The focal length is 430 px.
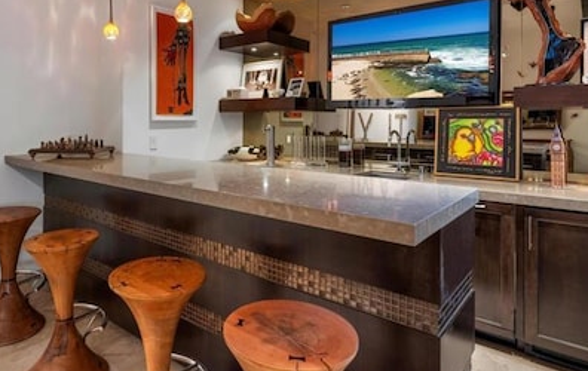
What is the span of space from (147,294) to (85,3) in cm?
310

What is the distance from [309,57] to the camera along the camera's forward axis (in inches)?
164

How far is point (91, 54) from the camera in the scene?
12.1 feet

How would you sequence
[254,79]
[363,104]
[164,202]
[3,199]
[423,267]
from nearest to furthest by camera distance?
[423,267], [164,202], [3,199], [363,104], [254,79]

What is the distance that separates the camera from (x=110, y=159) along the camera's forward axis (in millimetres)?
3162

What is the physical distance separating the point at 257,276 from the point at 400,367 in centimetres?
71

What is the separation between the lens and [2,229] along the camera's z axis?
8.61 feet

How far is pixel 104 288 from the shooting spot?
2955 millimetres

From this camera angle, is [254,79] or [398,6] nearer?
[398,6]

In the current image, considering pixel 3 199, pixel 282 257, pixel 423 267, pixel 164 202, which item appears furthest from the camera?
pixel 3 199

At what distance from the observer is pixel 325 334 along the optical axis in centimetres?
141

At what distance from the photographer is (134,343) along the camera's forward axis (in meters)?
2.71

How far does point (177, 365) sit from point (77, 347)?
58cm

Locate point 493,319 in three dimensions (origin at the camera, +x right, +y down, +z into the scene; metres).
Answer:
(1.23, 0.83, 2.86)

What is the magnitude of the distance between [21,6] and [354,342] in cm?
353

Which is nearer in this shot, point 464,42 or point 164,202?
point 164,202

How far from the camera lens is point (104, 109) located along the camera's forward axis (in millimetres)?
3714

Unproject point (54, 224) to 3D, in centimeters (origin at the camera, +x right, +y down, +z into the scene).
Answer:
(-202, 33, 341)

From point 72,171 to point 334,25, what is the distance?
8.75ft

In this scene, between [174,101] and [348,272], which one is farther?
[174,101]

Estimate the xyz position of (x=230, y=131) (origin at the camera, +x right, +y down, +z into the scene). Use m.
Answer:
(-0.73, -0.61, 4.71)

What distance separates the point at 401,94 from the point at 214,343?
8.29ft

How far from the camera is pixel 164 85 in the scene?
3835 millimetres
